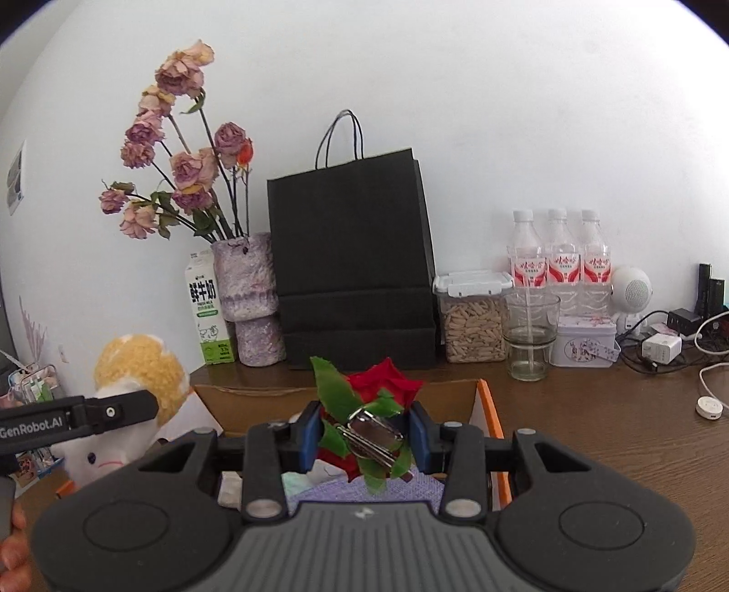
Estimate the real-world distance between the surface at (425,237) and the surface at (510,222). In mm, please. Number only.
172
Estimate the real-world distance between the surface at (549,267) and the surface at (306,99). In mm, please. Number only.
532
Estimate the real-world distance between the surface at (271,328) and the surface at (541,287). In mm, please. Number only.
466
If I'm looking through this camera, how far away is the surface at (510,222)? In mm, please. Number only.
512
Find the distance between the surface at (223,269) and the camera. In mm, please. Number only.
552
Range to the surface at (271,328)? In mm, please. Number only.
600
